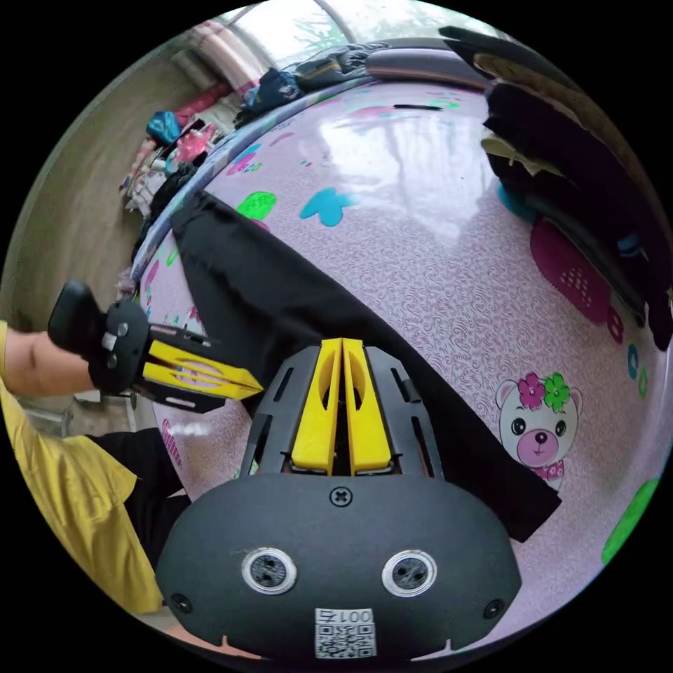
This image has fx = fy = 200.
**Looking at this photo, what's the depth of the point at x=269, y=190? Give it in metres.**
0.32 metres

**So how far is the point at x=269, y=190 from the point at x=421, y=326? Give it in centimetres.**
40 centimetres

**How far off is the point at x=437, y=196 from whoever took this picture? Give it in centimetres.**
21 centimetres

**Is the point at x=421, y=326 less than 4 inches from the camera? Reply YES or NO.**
NO

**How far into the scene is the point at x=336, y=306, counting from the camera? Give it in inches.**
8 inches

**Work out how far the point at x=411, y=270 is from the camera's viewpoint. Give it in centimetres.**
20 centimetres

